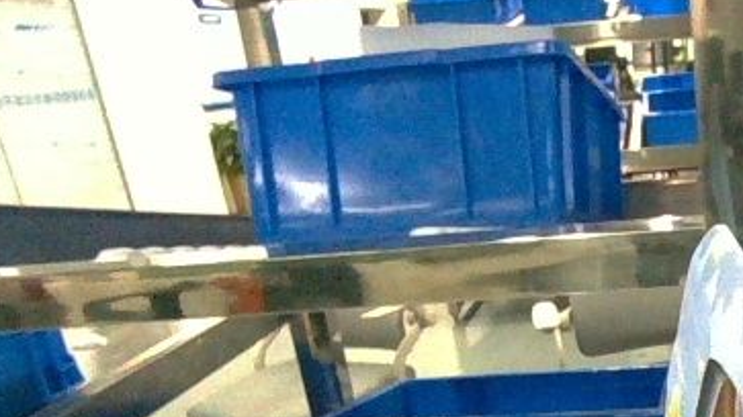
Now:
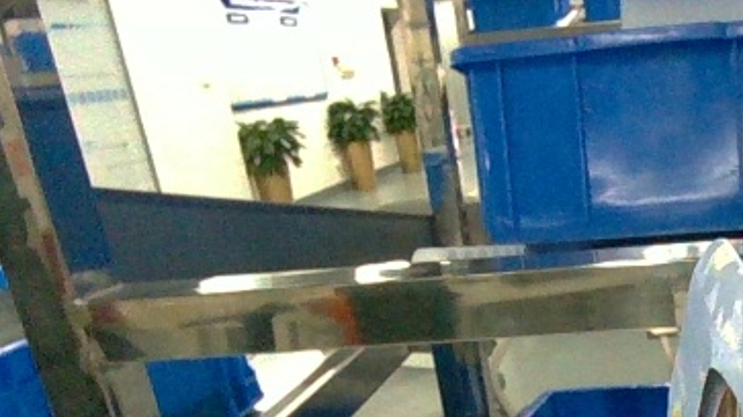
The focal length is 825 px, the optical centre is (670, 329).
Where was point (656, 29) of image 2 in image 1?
[383, 56]
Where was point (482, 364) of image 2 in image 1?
[340, 360]
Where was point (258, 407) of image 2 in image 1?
[72, 390]
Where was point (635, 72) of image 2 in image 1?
[371, 94]
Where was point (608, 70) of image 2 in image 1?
[348, 92]
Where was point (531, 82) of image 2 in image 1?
[282, 103]
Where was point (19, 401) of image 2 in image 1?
out of view
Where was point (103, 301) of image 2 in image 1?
out of view
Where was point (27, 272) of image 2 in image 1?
out of view
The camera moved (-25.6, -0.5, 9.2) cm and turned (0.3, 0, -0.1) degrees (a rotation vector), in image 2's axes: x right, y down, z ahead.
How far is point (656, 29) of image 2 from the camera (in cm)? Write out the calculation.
In image 1: (383, 56)
Lens distortion: small
Corrected for the turn = (383, 56) rotated by (-0.3, 0, 0.1) degrees = (384, 60)
Parallax in x = 384 - 656 = -272 px
Pixels from centre = 384 - 670 = -286 px
Depth = (focal length * move right - pixels from centre * move ahead) / parallax = (825 * (-25.6) - (-286) * 9.2) / (-272) = (-21120 - (-2631.2)) / (-272) = -18488.8 / (-272) = 68.0 cm
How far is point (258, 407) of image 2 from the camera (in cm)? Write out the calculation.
In image 1: (72, 390)
Lens distortion: too large to triangulate
Depth ≈ 81.4 cm
